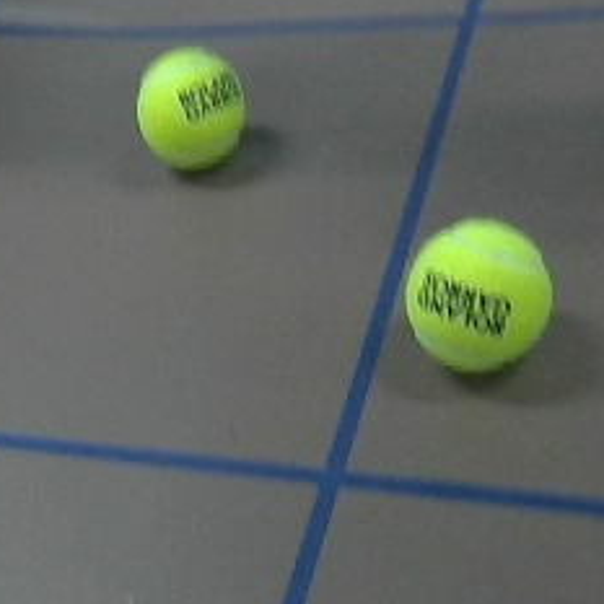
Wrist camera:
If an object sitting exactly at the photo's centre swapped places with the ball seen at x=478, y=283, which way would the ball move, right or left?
left
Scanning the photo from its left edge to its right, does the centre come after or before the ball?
before
